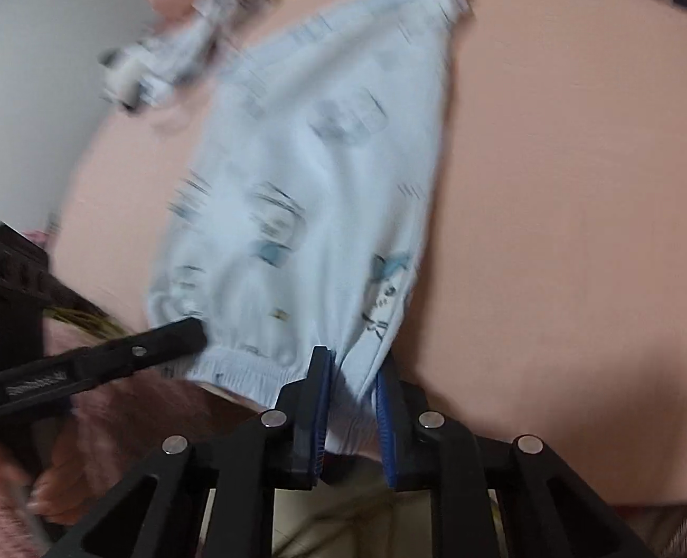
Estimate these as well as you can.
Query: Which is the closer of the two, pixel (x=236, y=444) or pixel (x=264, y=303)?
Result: pixel (x=236, y=444)
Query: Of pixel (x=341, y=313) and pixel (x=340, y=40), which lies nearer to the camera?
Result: pixel (x=341, y=313)
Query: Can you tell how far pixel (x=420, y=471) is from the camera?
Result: 6.6 cm
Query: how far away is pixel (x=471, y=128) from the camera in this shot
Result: 14.7 cm
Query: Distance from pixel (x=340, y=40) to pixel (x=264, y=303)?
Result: 20.5 cm
